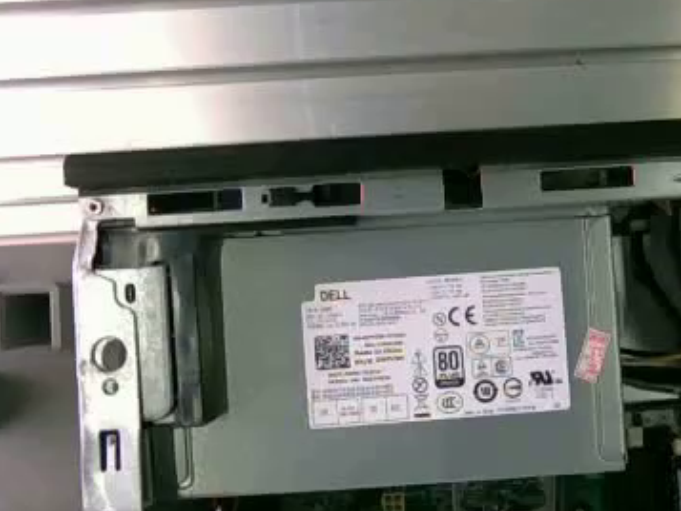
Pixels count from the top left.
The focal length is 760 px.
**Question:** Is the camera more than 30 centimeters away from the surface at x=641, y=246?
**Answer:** yep

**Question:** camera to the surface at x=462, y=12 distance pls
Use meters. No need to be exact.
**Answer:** 0.39 meters

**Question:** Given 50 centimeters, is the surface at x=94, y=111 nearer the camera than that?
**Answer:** yep

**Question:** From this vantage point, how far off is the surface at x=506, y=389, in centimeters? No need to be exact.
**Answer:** 22 centimeters

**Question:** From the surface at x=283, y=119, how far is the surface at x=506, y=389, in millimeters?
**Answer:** 219 millimeters

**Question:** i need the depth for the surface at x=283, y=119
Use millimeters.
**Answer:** 393 millimeters

